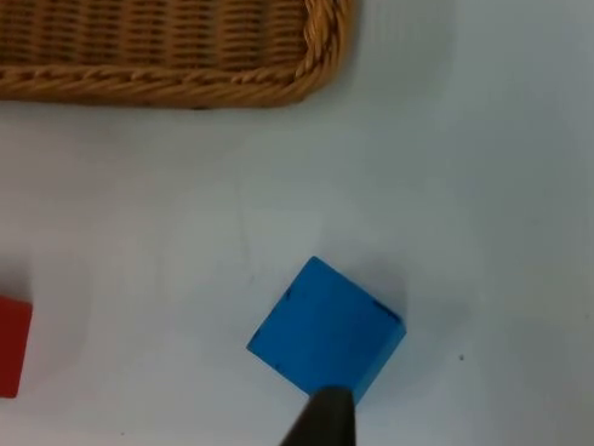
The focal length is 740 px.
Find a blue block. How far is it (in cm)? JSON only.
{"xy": [327, 335], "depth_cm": 32.2}
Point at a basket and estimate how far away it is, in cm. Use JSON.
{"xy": [136, 16], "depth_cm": 40.3}
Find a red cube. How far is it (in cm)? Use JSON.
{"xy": [20, 310], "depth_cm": 36.7}
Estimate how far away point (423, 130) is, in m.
0.392
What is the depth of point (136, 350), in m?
0.372
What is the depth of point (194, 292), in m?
0.378
